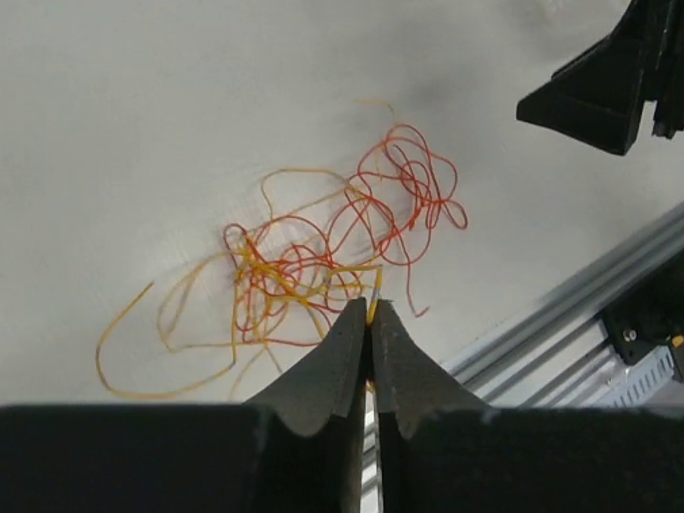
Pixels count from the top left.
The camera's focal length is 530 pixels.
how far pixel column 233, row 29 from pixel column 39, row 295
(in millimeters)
Roughly 250 millimeters
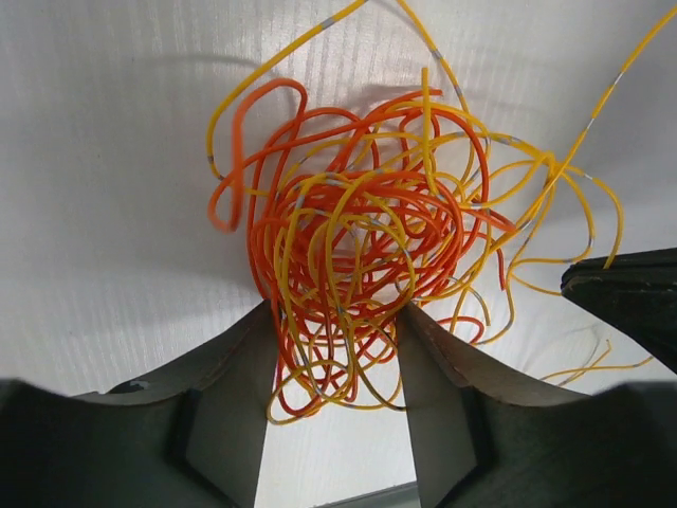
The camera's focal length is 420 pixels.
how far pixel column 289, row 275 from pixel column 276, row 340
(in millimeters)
Roughly 21 millimeters
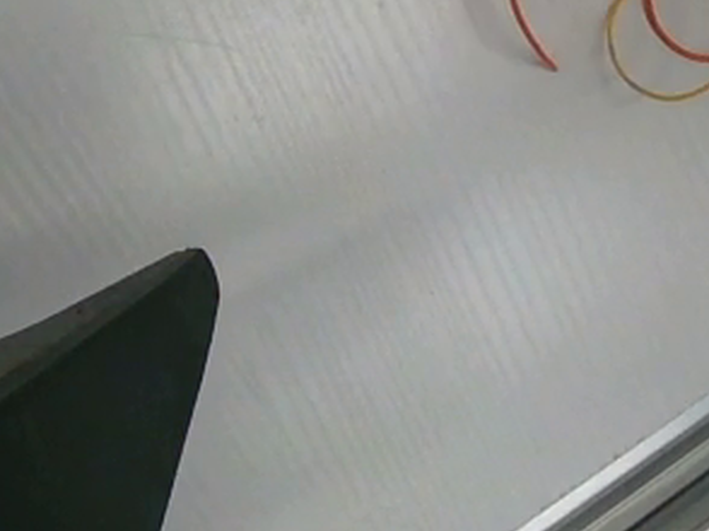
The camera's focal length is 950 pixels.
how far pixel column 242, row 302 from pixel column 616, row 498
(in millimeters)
Roughly 133 millimeters
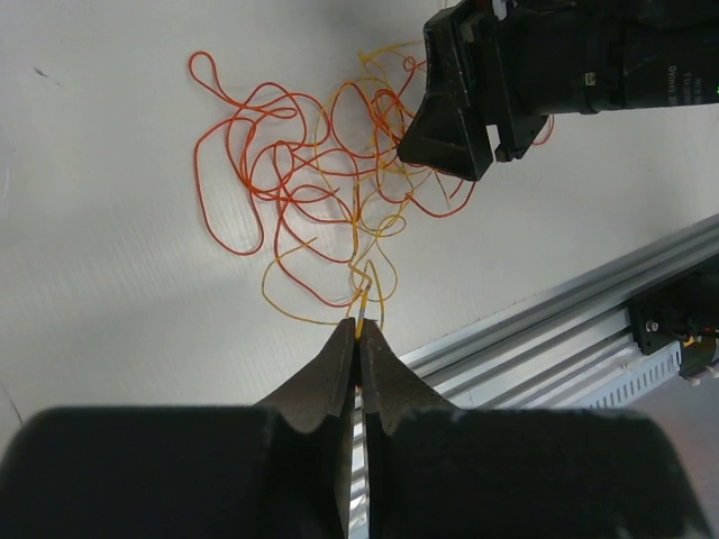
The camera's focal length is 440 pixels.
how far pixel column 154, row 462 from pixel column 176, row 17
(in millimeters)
Roughly 353 millimeters
